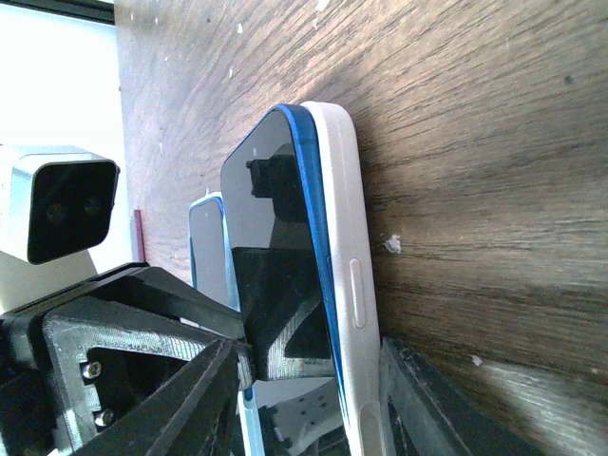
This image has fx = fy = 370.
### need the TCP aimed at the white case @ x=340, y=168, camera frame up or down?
up

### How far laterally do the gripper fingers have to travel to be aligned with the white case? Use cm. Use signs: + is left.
-0.8

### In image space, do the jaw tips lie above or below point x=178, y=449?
Above

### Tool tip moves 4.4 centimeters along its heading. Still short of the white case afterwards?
No

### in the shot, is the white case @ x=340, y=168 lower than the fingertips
No

